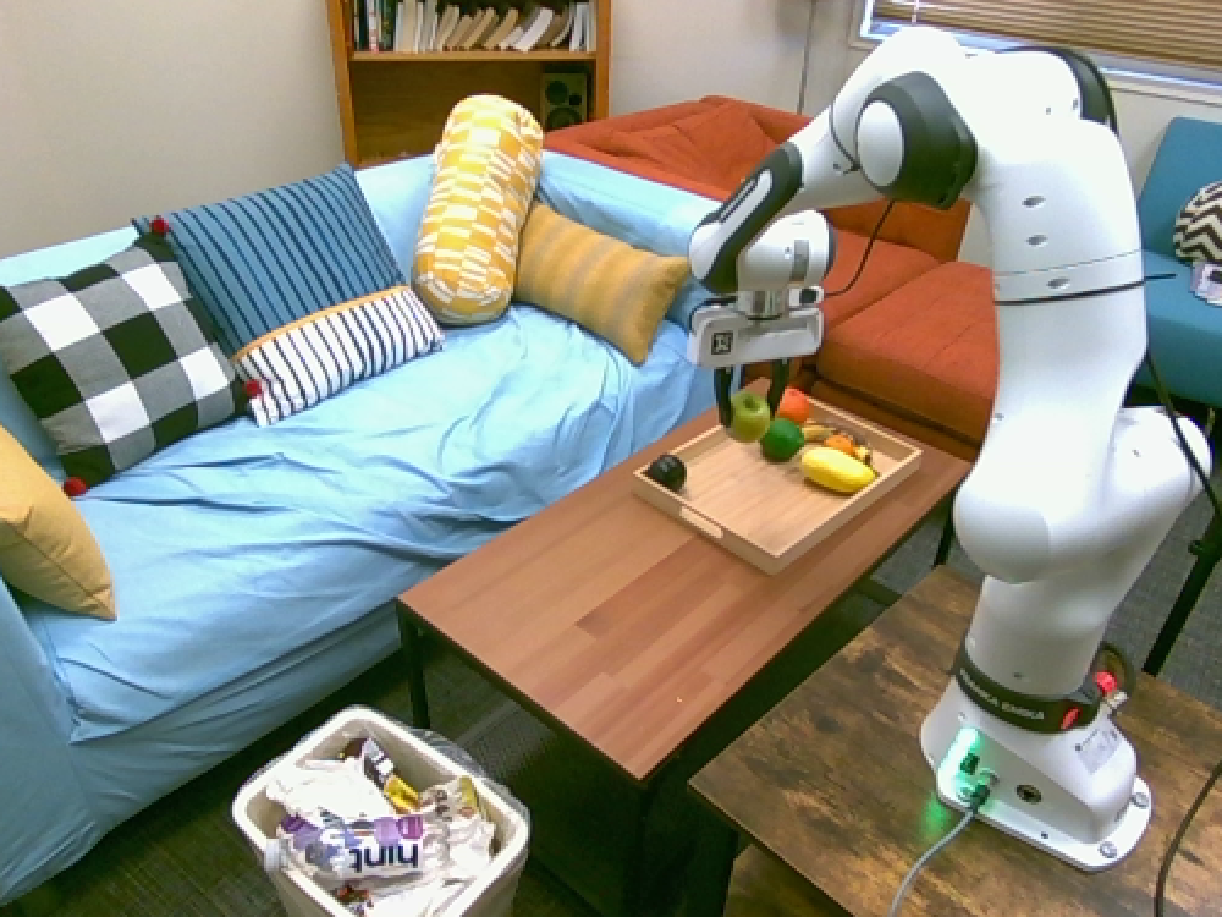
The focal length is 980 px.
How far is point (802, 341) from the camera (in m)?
1.363
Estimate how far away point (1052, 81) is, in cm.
78.2
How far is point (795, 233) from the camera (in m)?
1.160
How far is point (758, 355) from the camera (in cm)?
134.6
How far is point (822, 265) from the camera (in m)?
1.179
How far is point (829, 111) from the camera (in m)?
0.969
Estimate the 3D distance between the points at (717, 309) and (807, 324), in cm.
14.2
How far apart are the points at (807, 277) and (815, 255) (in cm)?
3.0
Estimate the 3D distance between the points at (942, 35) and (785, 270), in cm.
34.7
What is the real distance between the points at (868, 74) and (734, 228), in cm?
24.0
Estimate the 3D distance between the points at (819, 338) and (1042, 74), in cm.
60.3
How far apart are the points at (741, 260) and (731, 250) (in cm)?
2.6
